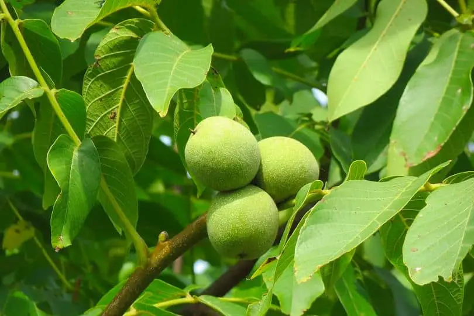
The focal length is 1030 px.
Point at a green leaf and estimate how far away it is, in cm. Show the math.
Location: (120, 92)
Opposite edges: (116, 24), (134, 173)
Span in pixels = √((134 − 116)² + (173 − 24)²) = 150 px
Physical span ≈ 9.3 cm
Depth = focal length × physical span / span in pixels = 1030 × 9.3 / 150 = 63.9 cm
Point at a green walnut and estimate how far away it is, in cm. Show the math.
Location: (222, 154)
Opposite edges: (193, 130), (252, 178)
Span in pixels = √((252 − 193)² + (178 − 130)²) = 76 px
Physical span ≈ 4.3 cm
Depth = focal length × physical span / span in pixels = 1030 × 4.3 / 76 = 58.3 cm
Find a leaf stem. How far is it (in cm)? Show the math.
Location: (44, 251)
Opposite edges: (7, 198), (71, 289)
Span in pixels = √((71 − 7)² + (289 − 198)²) = 111 px
Physical span ≈ 8.8 cm
Depth = focal length × physical span / span in pixels = 1030 × 8.8 / 111 = 81.7 cm
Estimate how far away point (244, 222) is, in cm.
57.2
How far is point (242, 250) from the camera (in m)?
0.581
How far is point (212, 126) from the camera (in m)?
0.587
